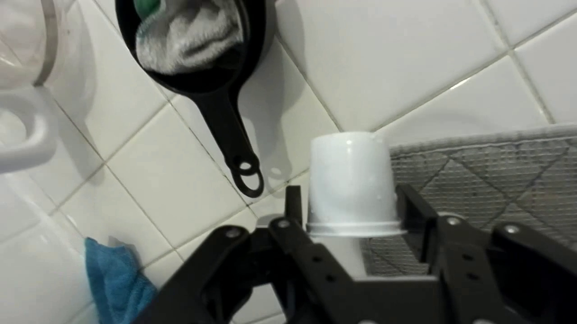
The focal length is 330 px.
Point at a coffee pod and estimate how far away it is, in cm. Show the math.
Position in the image: (354, 185)
Opposite edges: (348, 132), (355, 236)
Size in pixels = √((355 − 348)² + (236 − 132)²) = 104 px
True size ≈ 5.0 cm
Depth = focal length × true size ÷ size in pixels = 330 × 5.0 ÷ 104 = 15.9 cm
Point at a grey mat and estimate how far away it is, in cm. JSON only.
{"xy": [486, 193], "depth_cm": 21.9}
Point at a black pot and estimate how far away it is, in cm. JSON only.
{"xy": [211, 85], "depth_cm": 19.6}
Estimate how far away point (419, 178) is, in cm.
23.1
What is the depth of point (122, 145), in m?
0.319
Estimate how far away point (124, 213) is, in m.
0.353
